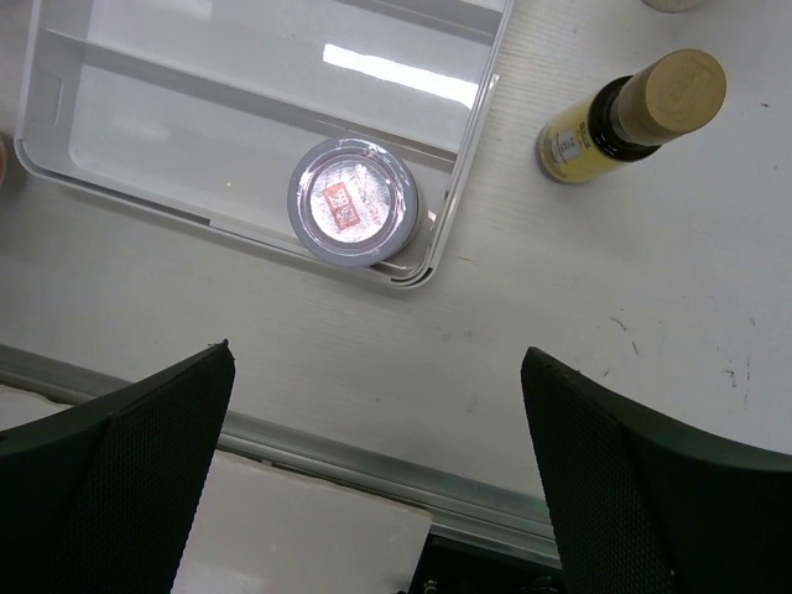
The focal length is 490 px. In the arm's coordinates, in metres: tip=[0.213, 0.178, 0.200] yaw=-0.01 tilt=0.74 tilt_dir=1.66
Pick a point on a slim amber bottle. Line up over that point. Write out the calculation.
Slim amber bottle: pixel (645, 110)
Spot straight below the gripper: (408, 294)
Offset right in the picture ≈ 0.090 m
Offset up in the picture ≈ 0.082 m
Picture right, in the arm's axes = (cos(yaw), sin(yaw)) = (cos(-0.01), sin(-0.01)) = (1.000, -0.010)
Picture up, in the arm's axes = (-sin(yaw), cos(yaw)) = (0.010, 1.000)
Move = offset right · picture right + offset up · picture up = 0.090 · (1.000, -0.010) + 0.082 · (0.010, 1.000) = (0.091, 0.081) m
New position = tip + move = (0.213, 0.178) + (0.091, 0.081) = (0.304, 0.259) m
Distance to move = √(0.091² + 0.081²) = 0.122 m
Lined up already (within 0.02 m)? 0.122 ≥ 0.02, so no
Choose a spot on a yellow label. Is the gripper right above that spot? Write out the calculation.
Yellow label: pixel (571, 157)
Spot straight below the gripper: (408, 294)
Offset right in the picture ≈ 0.087 m
Offset up in the picture ≈ 0.078 m
Picture right, in the arm's axes = (cos(yaw), sin(yaw)) = (cos(-0.01), sin(-0.01)) = (1.000, -0.010)
Picture up, in the arm's axes = (-sin(yaw), cos(yaw)) = (0.010, 1.000)
Move = offset right · picture right + offset up · picture up = 0.087 · (1.000, -0.010) + 0.078 · (0.010, 1.000) = (0.088, 0.077) m
New position = tip + move = (0.213, 0.178) + (0.088, 0.077) = (0.301, 0.255) m
Distance to move = √(0.088² + 0.077²) = 0.117 m
Lined up (within 0.02 m)? 0.117 ≥ 0.02, so no
